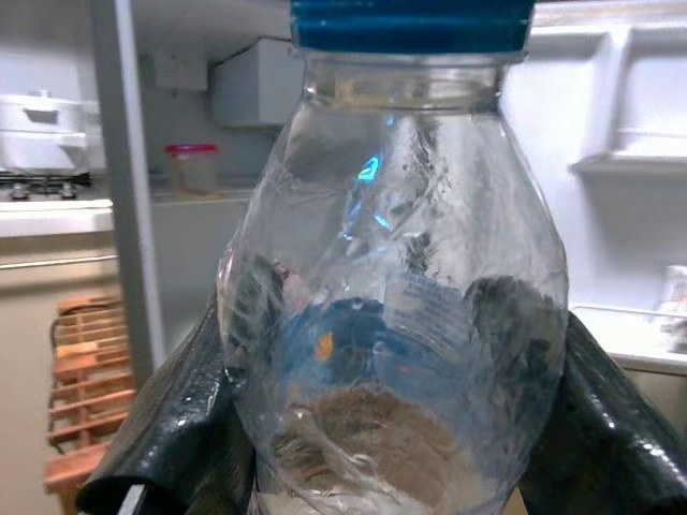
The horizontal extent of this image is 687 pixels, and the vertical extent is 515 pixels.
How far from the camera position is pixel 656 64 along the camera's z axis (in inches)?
17.63

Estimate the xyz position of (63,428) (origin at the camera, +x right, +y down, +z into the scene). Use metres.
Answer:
(-0.320, 0.202, 0.493)

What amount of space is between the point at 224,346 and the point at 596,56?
532 millimetres

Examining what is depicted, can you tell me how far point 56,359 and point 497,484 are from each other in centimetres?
70.8

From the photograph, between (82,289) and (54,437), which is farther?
(82,289)

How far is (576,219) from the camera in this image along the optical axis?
1.609ft

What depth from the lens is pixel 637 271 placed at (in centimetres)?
49.3

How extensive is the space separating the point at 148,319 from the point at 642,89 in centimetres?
57.8

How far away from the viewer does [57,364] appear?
0.602 meters

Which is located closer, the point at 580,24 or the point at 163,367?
the point at 163,367

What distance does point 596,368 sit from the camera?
0.064m

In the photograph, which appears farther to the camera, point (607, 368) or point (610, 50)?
point (610, 50)

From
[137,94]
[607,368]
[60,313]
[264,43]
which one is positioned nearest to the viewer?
[607,368]

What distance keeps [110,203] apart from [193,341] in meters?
0.402

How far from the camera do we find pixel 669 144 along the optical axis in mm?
462

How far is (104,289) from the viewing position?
82.7 cm

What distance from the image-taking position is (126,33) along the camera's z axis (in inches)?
15.43

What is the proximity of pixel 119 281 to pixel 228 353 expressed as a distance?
16.51 inches

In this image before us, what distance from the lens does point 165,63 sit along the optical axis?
1.866ft

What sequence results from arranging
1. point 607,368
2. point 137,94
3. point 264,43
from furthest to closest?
point 264,43
point 137,94
point 607,368

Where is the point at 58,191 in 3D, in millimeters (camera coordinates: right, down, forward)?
(-575, -122, 870)

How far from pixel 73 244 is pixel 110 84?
1.668ft

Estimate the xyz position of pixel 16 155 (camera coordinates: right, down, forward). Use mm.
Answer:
(-705, -209, 932)
